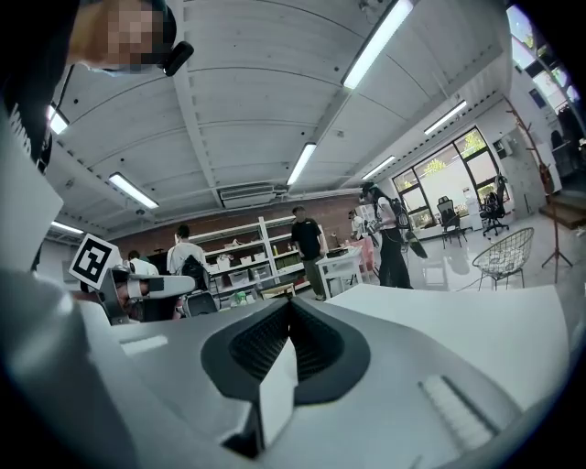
[request] Report the depth value at the spot at [354, 169]. I need it in m. Leave out the unit.
[reply] 3.70
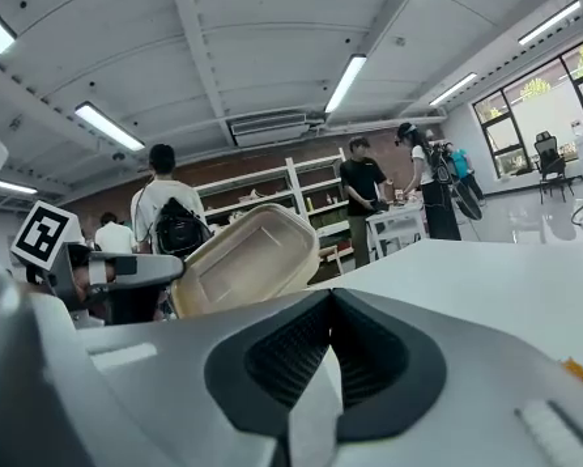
[request] Report the depth value at the spot at [284, 155]. I need it in m. Leave out the unit.
[reply] 3.74
